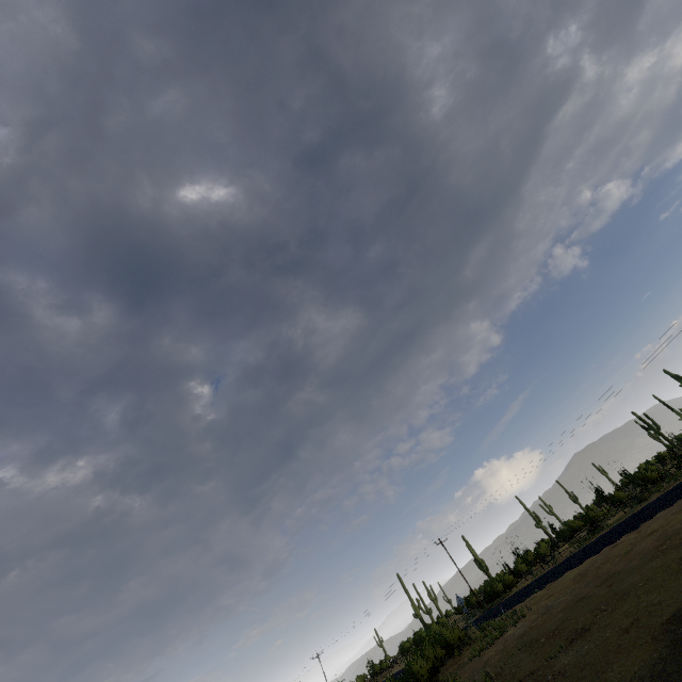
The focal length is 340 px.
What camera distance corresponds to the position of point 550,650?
12805mm

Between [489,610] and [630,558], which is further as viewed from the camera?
[489,610]

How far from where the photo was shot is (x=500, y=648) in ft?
58.7

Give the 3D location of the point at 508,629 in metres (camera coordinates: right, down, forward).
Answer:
(9.91, 17.01, 20.12)

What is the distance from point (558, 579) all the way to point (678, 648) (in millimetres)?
20240

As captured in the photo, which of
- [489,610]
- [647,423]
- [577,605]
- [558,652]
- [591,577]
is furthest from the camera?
[647,423]

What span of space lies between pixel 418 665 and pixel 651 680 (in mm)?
19685

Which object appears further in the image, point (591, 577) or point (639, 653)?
point (591, 577)

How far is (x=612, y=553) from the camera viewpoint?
759 inches

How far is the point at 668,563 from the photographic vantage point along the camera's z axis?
12.2m

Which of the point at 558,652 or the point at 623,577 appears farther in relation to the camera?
the point at 623,577

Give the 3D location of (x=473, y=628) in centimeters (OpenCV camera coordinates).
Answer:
(923, 1998, 2372)

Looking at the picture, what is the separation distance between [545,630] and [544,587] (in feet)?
34.6

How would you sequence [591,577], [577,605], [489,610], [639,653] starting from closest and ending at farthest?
[639,653] → [577,605] → [591,577] → [489,610]

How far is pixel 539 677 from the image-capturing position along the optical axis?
1124 centimetres

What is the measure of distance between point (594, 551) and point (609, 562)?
638 centimetres

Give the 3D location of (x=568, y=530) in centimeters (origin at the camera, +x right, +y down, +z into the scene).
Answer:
(2996, 2491, 4491)

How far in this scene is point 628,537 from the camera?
65.2ft

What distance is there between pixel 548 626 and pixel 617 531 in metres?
13.1

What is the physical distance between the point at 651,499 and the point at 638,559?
17894mm

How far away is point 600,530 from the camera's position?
3042cm

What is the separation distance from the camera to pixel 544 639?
569 inches

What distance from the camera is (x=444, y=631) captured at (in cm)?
2345
